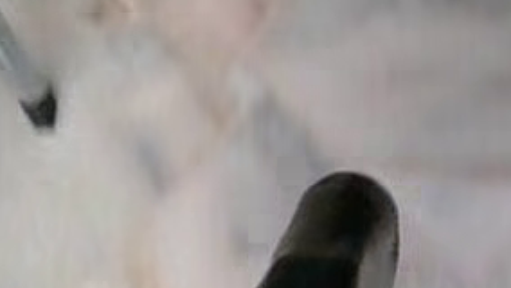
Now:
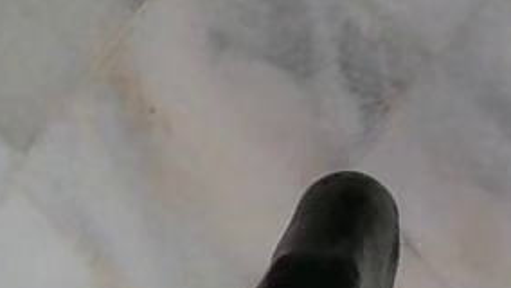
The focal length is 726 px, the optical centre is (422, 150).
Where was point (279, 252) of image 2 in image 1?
on the gripper
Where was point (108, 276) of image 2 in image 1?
out of view
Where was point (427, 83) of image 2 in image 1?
out of view
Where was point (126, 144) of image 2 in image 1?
out of view
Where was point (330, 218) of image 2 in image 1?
on the gripper
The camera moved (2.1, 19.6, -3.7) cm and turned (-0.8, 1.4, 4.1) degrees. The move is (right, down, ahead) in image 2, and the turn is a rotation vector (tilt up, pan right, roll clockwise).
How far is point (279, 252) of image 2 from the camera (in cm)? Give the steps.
Same point in image 1: it moves with the camera, so can't triangulate
Depth ≈ 8.2 cm
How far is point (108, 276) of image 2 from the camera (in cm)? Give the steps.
Same point in image 1: out of view, so can't triangulate
Depth ≈ 69.0 cm
